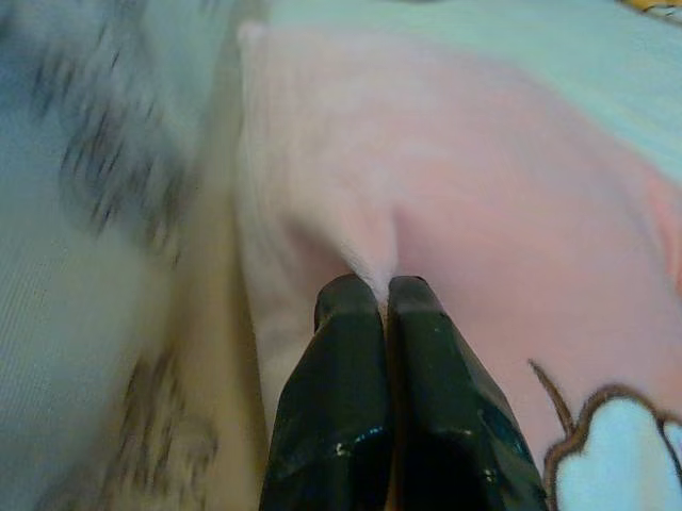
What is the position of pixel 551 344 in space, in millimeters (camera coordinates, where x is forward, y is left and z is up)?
(124, -59, -25)

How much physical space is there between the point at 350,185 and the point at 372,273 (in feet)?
0.144

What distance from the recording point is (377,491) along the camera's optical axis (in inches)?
2.44

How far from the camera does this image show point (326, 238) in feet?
0.348

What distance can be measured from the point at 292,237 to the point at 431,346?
6.0 cm

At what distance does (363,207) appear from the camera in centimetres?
12.1

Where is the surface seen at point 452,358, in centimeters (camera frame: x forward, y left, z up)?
(6.8, -1.7, -1.6)

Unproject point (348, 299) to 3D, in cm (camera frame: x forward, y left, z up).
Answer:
(8.1, -0.1, -0.8)

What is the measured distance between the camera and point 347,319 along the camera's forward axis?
7.5 centimetres

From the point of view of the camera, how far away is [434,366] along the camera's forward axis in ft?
0.216

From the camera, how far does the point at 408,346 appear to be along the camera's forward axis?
0.229ft

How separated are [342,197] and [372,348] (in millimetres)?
63

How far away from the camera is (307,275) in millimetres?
112

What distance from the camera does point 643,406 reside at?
0.401 ft

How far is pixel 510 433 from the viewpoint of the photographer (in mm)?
64
